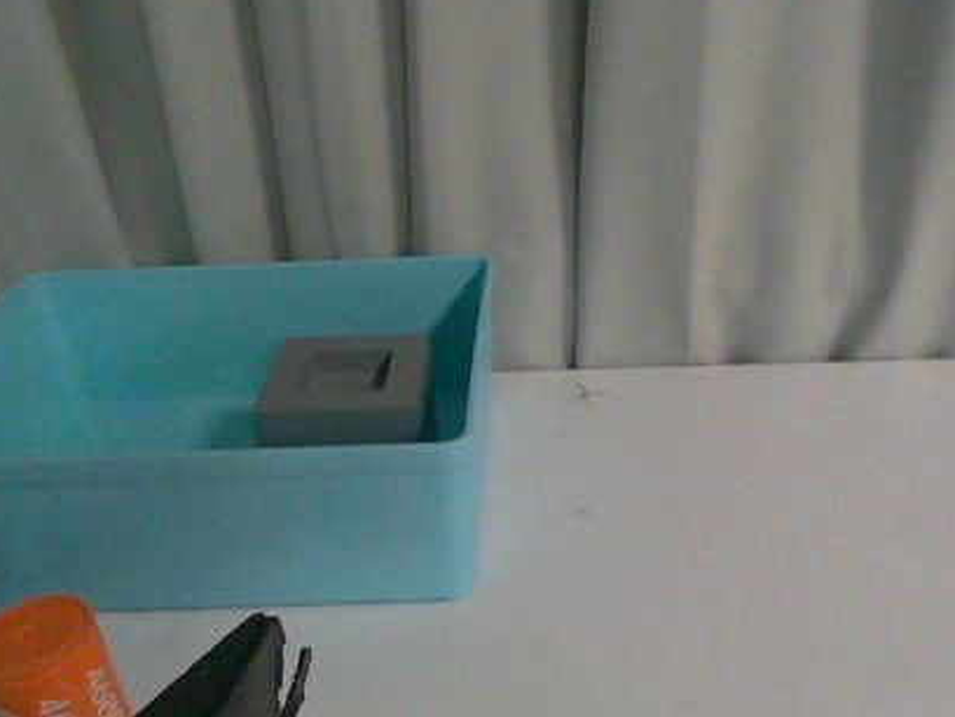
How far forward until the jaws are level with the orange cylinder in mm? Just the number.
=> 174
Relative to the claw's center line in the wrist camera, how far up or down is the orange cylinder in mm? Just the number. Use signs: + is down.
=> 186
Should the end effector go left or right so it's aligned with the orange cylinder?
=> left
